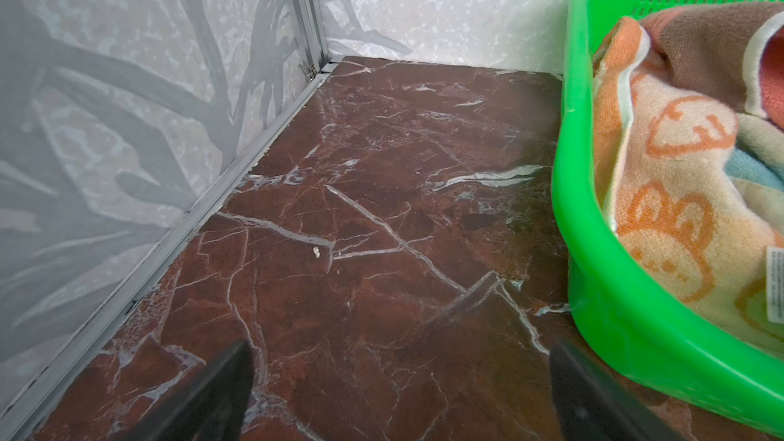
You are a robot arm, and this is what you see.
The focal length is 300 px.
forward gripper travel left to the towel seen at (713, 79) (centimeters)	11.3
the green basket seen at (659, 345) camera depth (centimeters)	8.3
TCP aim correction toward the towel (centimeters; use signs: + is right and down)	(17.8, -6.2)
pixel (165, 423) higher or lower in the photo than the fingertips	lower
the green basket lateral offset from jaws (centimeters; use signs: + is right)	7.2
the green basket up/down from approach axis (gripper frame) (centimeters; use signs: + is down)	-1.4
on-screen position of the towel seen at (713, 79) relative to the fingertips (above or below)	above
